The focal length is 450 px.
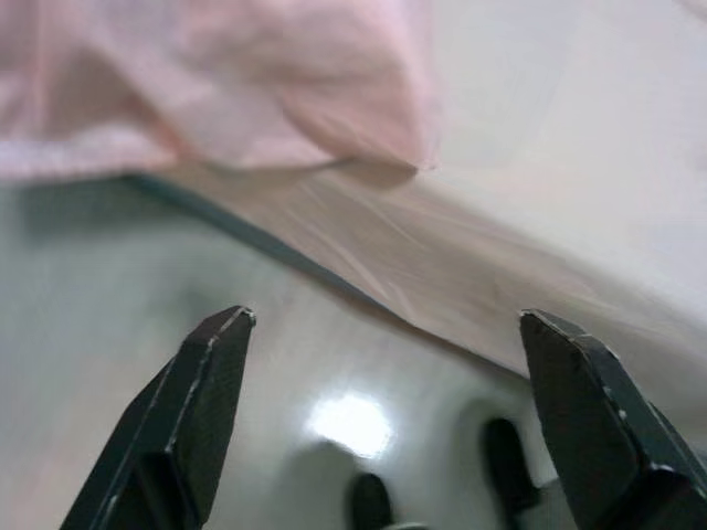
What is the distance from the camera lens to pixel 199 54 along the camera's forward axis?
0.279 meters

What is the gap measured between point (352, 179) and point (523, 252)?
6.11 inches

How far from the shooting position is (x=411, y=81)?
0.920 ft

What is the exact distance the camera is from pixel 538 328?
10.7 cm

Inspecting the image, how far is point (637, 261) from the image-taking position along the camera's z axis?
346 millimetres

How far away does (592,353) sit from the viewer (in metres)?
0.085

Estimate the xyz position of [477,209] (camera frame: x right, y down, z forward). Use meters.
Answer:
(0.096, -0.044, 0.355)

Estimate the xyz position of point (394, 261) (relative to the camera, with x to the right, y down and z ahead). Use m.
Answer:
(0.042, -0.004, 0.480)

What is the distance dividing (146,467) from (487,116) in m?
0.348

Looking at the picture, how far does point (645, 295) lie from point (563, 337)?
329 millimetres

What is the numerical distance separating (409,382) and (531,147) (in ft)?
1.588

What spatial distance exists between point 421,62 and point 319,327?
1.739ft

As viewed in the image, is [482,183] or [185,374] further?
[482,183]

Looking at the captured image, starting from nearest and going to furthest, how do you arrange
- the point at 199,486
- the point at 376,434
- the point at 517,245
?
the point at 199,486
the point at 517,245
the point at 376,434

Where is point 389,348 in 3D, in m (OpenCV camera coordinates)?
(0.056, 0.139, 0.750)

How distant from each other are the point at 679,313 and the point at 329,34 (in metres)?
0.343

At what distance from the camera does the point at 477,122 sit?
349mm

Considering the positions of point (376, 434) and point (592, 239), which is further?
point (376, 434)

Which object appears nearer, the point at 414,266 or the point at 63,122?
the point at 63,122

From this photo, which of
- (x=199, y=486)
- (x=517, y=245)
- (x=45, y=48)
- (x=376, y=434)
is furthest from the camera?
(x=376, y=434)

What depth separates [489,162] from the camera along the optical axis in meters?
0.341

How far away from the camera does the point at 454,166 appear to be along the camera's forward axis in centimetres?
34.1

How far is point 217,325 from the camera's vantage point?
9.6 cm
